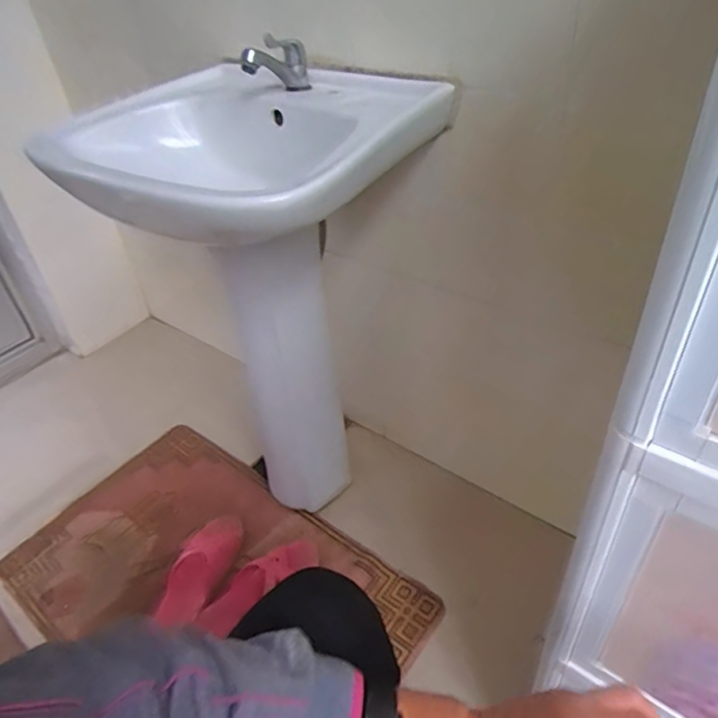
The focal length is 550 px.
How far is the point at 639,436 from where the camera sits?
12.10 inches

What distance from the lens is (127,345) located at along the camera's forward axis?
4.710 ft

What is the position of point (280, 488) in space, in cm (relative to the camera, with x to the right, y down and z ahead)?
(-15.0, 24.6, 104.9)

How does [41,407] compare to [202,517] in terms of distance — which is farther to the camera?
[41,407]

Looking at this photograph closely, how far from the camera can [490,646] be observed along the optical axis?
86.4 centimetres

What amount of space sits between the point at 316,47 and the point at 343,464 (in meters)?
0.685

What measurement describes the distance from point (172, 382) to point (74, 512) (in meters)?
0.542

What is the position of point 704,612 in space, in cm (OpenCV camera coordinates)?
(22.2, 16.3, 35.6)

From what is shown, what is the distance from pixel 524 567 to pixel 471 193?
1.908ft

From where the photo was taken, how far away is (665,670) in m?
0.411

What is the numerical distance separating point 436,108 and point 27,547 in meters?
1.012

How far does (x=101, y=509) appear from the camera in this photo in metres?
1.070

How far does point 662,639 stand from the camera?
39.5 centimetres

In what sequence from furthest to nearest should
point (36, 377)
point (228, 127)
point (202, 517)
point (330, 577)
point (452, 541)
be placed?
point (36, 377), point (202, 517), point (452, 541), point (228, 127), point (330, 577)

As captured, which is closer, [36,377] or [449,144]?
[449,144]

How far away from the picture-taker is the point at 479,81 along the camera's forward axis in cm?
64.5

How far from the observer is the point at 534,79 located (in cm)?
61.8

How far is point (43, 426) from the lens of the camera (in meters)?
1.420

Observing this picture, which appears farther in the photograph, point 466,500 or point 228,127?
point 466,500

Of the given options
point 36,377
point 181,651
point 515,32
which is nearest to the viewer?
point 181,651

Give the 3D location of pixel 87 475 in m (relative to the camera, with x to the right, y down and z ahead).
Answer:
(-0.763, 0.327, 1.555)

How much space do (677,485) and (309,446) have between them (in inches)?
30.39

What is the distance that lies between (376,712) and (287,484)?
0.715 meters
